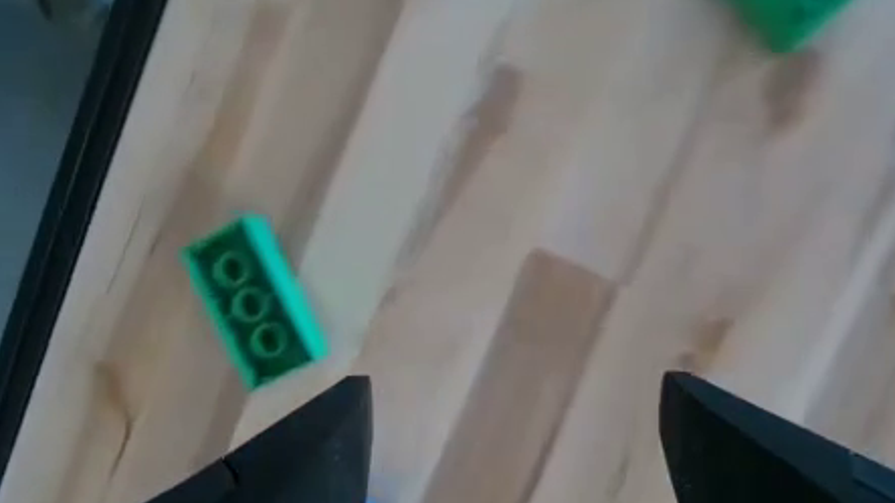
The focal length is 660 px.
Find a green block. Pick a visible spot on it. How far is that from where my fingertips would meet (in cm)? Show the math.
Where the fingertips would meet: at (525, 400), depth ≈ 10.9 cm
Green block: at (257, 302), depth ≈ 26.8 cm
Ahead = object depth − fingertip depth = 26.8 − 10.9 = 15.9 cm
Right of the fingertips ≈ -9.4 cm
Down from the fingertips ≈ -1.3 cm
Total distance = √(ahead² + right² + down²) = √(15.9² + (-9.4)² + (-1.3)²) = 18.5 cm
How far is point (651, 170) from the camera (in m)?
0.270
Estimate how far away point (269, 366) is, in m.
0.267
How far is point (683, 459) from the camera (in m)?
0.096
